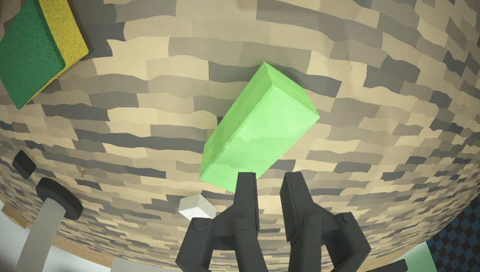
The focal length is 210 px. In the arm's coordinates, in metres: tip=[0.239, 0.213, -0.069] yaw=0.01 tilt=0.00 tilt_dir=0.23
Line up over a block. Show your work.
Block: pixel (257, 128)
Going straight down, the gripper lands at: (263, 147)
Gap right in the picture: about -0.005 m
Gap up in the picture: about 0.013 m
Picture right, in the arm's axes = (cos(yaw), sin(yaw)) = (cos(0.01), sin(0.01)) = (1.000, 0.010)
Picture up, in the arm's axes = (-sin(yaw), cos(yaw)) = (-0.010, 1.000)
Move = gap right * picture right + gap up * picture up = -0.005 * (1.000, 0.010) + 0.013 * (-0.010, 1.000) = (-0.005, 0.013) m
Target = tip + move = (0.239, 0.213) + (-0.005, 0.013) = (0.234, 0.226) m
Length of the move = sqrt((-0.005)^2 + 0.013^2) = 0.014 m
Lined up to begin with (within 0.02 m)? 0.014 < 0.02, so yes
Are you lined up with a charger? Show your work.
Charger: pixel (24, 164)
Going straight down, the gripper lands at: (263, 147)
Gap right in the picture: about -0.313 m
Gap up in the picture: about -0.070 m
Picture right, in the arm's axes = (cos(yaw), sin(yaw)) = (cos(0.01), sin(0.01)) = (1.000, 0.010)
Picture up, in the arm's axes = (-sin(yaw), cos(yaw)) = (-0.010, 1.000)
Move = gap right * picture right + gap up * picture up = -0.313 * (1.000, 0.010) + (-0.070) * (-0.010, 1.000) = (-0.312, -0.073) m
Target = tip + move = (0.239, 0.213) + (-0.312, -0.073) = (-0.073, 0.140) m
Length of the move = sqrt((-0.312)^2 + (-0.073)^2) = 0.320 m
Lined up (within 0.02 m)? 0.320 >= 0.02, so no
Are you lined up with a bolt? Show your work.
Bolt: pixel (82, 169)
Going straight down, the gripper lands at: (263, 147)
Gap right in the picture: about -0.189 m
Gap up in the picture: about -0.071 m
Picture right, in the arm's axes = (cos(yaw), sin(yaw)) = (cos(0.01), sin(0.01)) = (1.000, 0.010)
Picture up, in the arm's axes = (-sin(yaw), cos(yaw)) = (-0.010, 1.000)
Move = gap right * picture right + gap up * picture up = -0.189 * (1.000, 0.010) + (-0.071) * (-0.010, 1.000) = (-0.188, -0.073) m
Target = tip + move = (0.239, 0.213) + (-0.188, -0.073) = (0.051, 0.140) m
Length of the move = sqrt((-0.188)^2 + (-0.073)^2) = 0.202 m
Lined up (within 0.02 m)? 0.202 >= 0.02, so no
